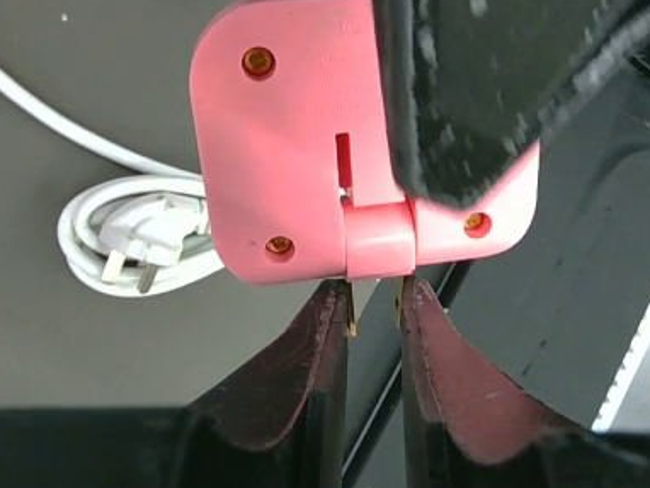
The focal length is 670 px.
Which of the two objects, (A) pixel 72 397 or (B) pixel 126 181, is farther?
(A) pixel 72 397

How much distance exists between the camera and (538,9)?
2.34 inches

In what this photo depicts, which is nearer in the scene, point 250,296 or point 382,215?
point 382,215

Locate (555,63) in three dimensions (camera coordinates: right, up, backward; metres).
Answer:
(0.023, 0.018, -0.064)

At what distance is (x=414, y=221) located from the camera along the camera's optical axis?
0.419 feet

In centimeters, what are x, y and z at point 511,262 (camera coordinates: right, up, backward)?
(10.3, -1.0, -36.2)

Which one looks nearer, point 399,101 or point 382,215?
point 399,101

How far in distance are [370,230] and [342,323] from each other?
0.064 ft

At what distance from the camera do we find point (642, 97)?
0.376 metres

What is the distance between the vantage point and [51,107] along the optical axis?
30.4 cm

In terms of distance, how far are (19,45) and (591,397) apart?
0.348 m

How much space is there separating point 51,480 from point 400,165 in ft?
0.152

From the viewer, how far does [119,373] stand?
31.9 cm

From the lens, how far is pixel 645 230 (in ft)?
1.247

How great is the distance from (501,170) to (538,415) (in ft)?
0.094

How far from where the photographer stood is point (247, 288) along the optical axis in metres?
0.331

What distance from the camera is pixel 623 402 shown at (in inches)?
15.16

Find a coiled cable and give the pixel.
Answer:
(140, 237)
